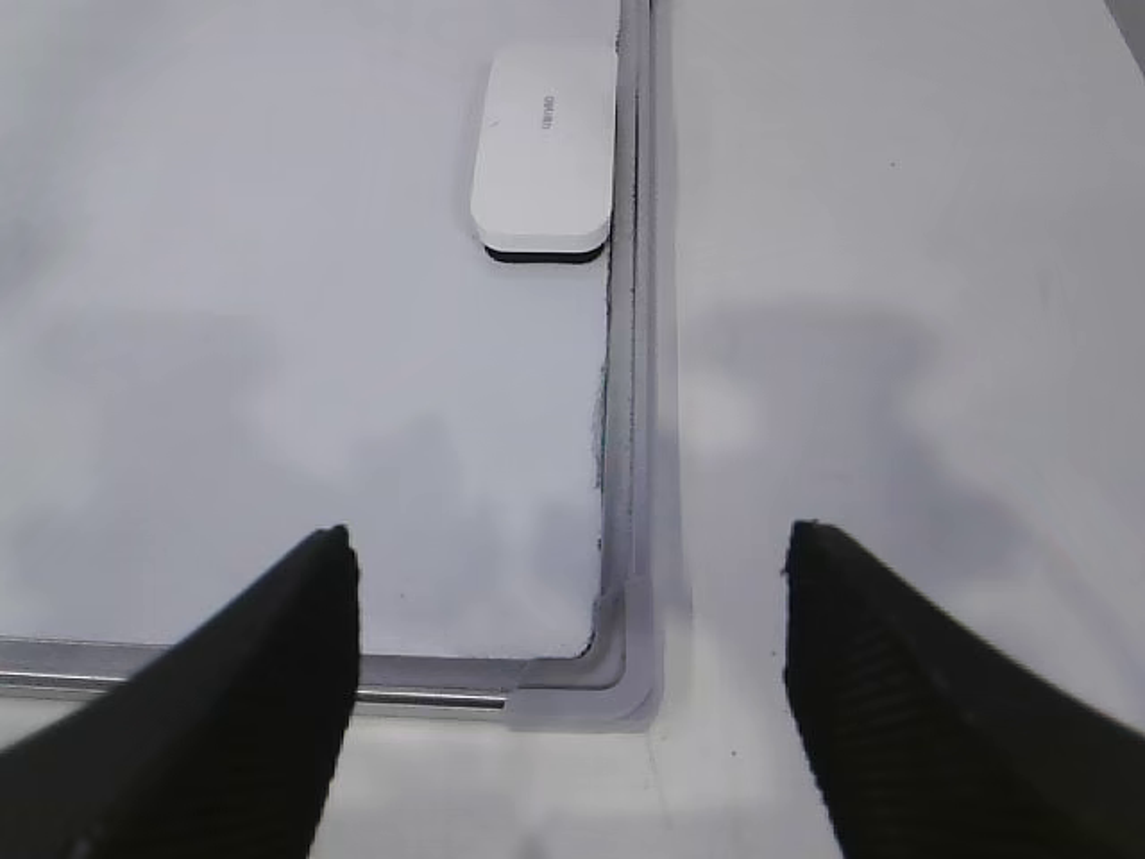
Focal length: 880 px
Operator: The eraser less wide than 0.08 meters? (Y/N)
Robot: Y
